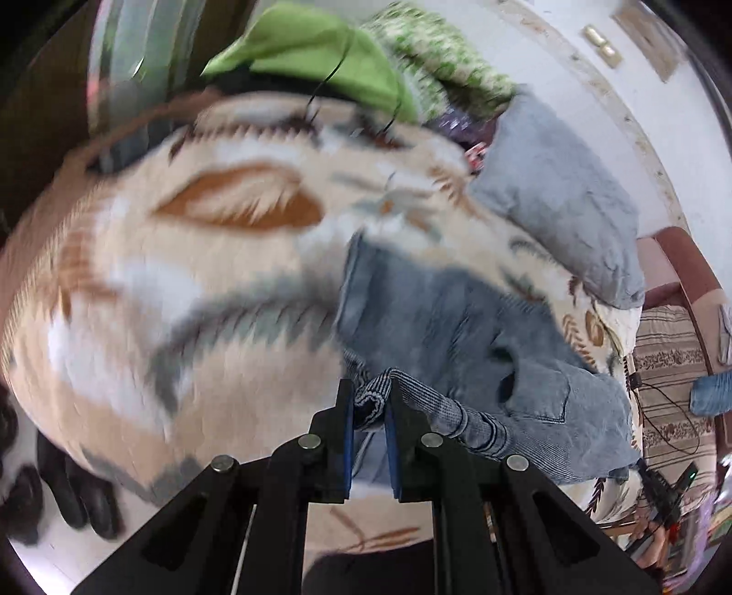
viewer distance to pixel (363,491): 16.9 centimeters.
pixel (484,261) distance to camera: 38.6 centimeters.
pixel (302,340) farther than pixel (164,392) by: 5.8 centimeters.
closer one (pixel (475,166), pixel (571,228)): Pixel (571,228).
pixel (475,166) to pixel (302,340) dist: 61.5 centimeters.
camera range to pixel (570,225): 49.2 centimeters.
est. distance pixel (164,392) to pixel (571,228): 74.0 centimeters.
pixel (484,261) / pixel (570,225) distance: 33.6 centimeters.
